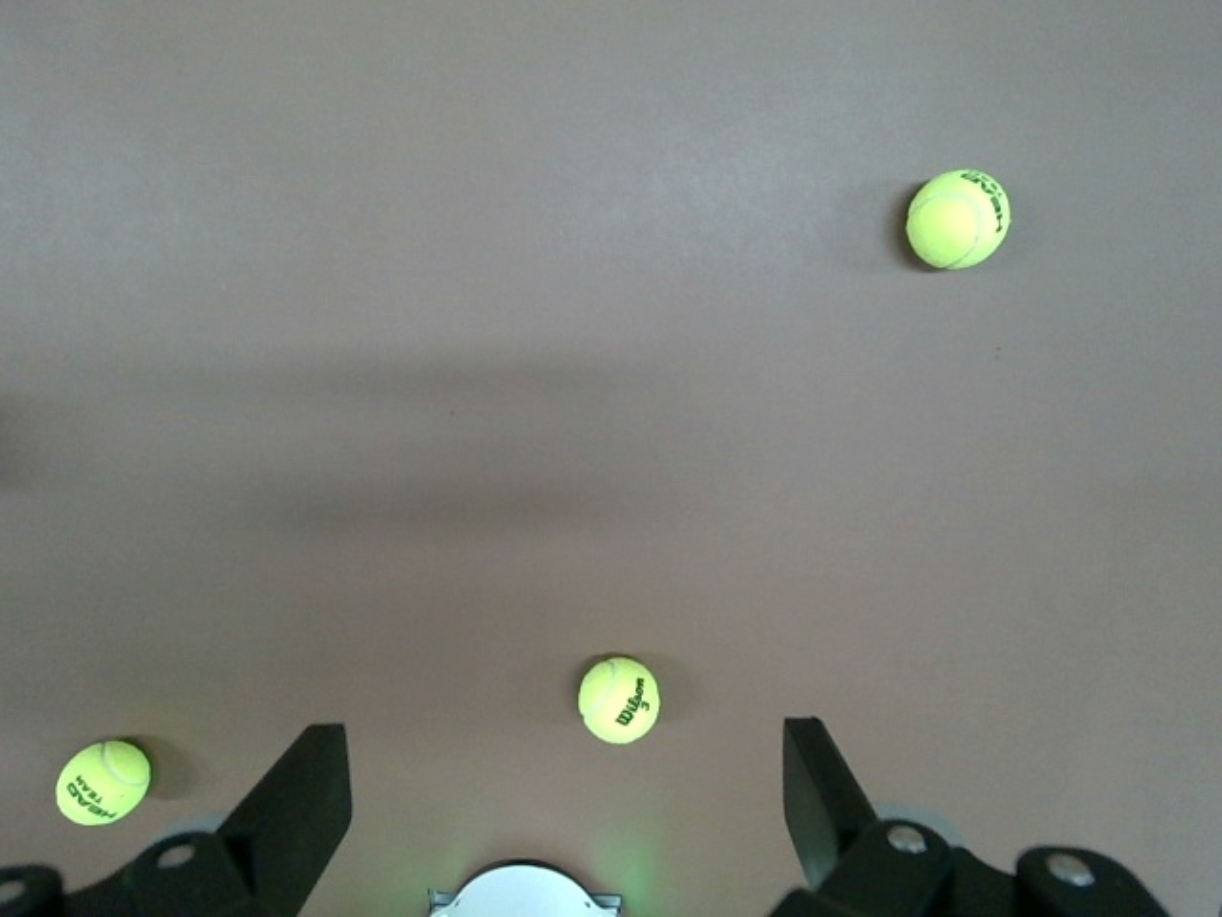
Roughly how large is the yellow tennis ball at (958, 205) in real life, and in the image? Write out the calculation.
Real span ≈ 6.5 cm
Edges: (958, 170), (958, 268)
Apparent span = 268 - 170 = 98 px
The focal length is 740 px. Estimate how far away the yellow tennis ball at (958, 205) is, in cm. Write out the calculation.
Depth = focal length × real span / apparent span = 740 × 6.5 / 98 = 49.1 cm
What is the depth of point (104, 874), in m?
0.718
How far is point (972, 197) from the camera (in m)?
0.493
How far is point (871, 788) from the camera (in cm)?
68.4
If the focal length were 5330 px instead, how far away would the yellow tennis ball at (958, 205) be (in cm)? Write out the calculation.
Depth = focal length × real span / apparent span = 5330 × 6.5 / 98 = 353.5 cm
